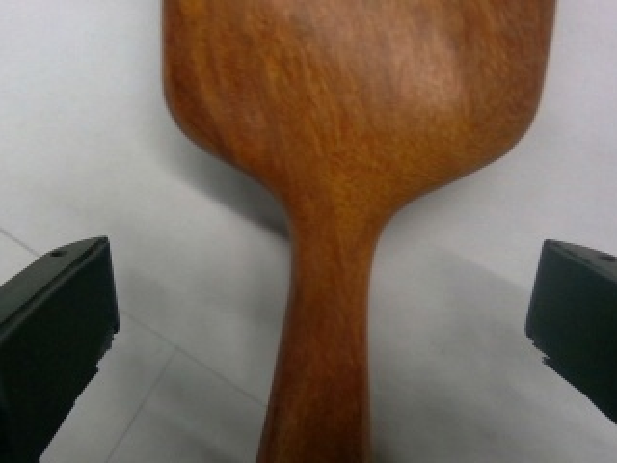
Operator: what's the real distance the spot at (467, 230) to the spot at (436, 238)
Give it in inches.
Robot: 0.3
Operator: does the spot at (436, 238) exceed 2 inches in distance from the camera
Reply YES or NO.
Robot: YES
Operator: Depth order question: does the spot at (494, 136) come after the spot at (467, 230) going away from the camera? Reply YES or NO.
Robot: NO
Operator: In this picture, how far from the camera is the spot at (610, 126), in inches?
Robot: 4.8
Operator: Of the spot at (411, 172) and the spot at (101, 234), is the latter farther from the camera? Reply YES or NO.
Robot: YES
